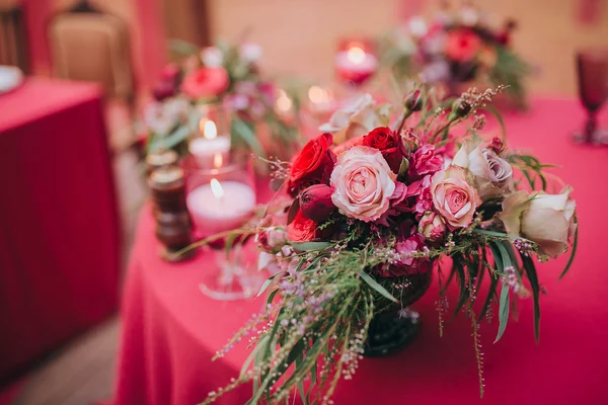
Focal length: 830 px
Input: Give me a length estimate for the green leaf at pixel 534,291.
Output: ~8.8 cm.
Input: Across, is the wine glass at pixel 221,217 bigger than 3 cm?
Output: Yes.
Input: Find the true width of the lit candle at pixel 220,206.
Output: ~8.2 cm.
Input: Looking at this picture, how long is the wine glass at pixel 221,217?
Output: ~16.8 cm.
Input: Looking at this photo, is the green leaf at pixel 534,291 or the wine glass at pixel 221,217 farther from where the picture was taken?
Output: The wine glass.
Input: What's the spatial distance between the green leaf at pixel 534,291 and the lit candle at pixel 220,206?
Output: ~39.3 cm.
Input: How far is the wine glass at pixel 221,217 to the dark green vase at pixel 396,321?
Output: ~26.1 cm.
